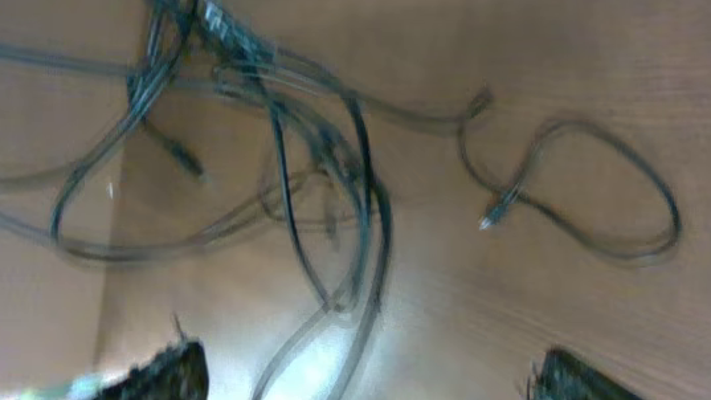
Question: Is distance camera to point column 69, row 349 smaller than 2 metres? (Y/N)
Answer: Y

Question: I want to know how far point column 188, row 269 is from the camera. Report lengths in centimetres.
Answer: 64.9 centimetres

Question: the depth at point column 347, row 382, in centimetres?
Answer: 40.9 centimetres

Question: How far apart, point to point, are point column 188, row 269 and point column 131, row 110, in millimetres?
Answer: 390 millimetres

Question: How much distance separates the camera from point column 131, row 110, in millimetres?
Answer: 854 millimetres

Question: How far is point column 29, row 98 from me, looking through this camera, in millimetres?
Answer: 816 millimetres

